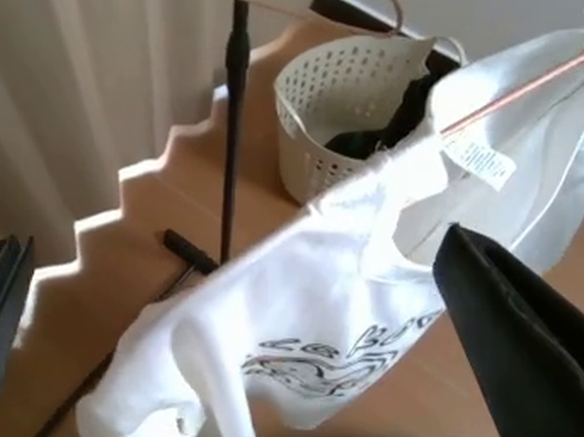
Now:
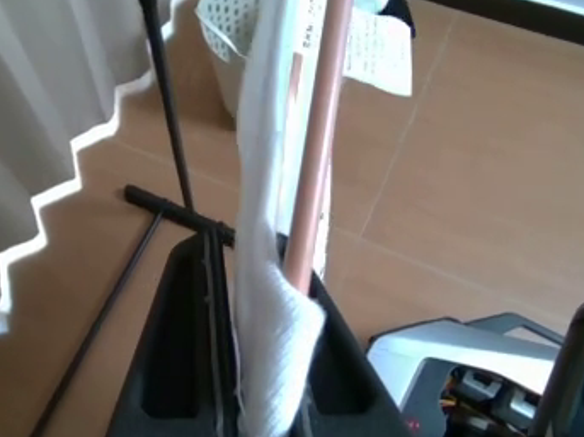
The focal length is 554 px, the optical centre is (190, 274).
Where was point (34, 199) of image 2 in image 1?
[77, 224]
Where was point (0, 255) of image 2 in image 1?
[37, 272]
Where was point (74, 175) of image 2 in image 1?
[118, 206]
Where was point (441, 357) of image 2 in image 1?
out of view
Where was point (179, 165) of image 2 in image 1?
[225, 224]
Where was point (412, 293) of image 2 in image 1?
[425, 401]
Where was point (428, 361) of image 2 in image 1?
out of view
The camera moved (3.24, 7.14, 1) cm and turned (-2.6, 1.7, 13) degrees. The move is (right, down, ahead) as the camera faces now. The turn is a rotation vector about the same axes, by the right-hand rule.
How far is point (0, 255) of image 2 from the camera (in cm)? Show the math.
In image 1: (37, 272)
Lens distortion: small
With the camera's turn undone = (37, 272) rotated by (2.6, -1.7, -13) degrees = (20, 284)
Disparity in y = 284 − 255 = 29 px
Pixels from centre = 284 − 274 = 10 px
Depth = (focal length × move down − pixels from centre × move ahead) ÷ disparity = (554 × 7.14 − 10 × 1) ÷ 29 = (3955.56 − 10) ÷ 29 = 3945.56 ÷ 29 = 136.1 cm
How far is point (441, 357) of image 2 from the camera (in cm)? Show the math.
In image 1: out of view, so can't triangulate
Depth by eye ≈ 103.6 cm
